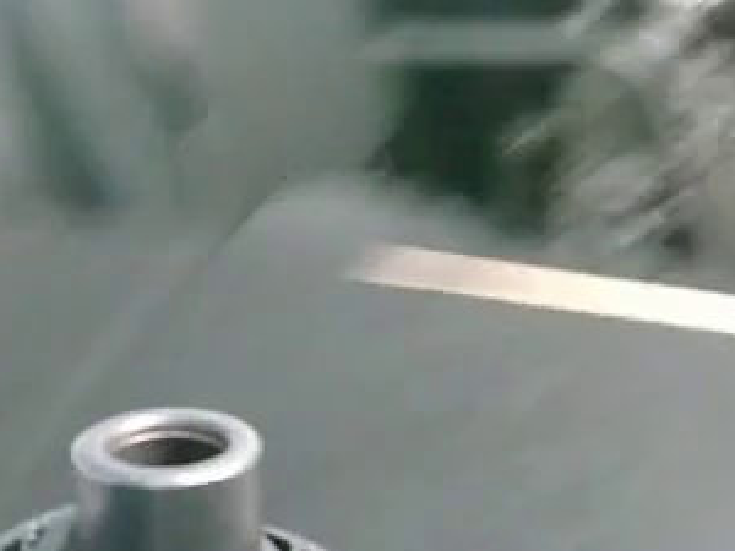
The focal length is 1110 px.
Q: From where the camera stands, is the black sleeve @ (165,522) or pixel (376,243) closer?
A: black sleeve @ (165,522)
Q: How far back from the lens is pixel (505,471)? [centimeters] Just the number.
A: 42.9
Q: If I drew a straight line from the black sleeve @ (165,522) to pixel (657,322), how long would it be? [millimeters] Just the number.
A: 419
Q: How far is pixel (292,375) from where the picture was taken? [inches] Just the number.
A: 18.4
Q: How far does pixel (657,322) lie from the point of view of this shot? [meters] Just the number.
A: 0.500
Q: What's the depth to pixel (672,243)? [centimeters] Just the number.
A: 136.7
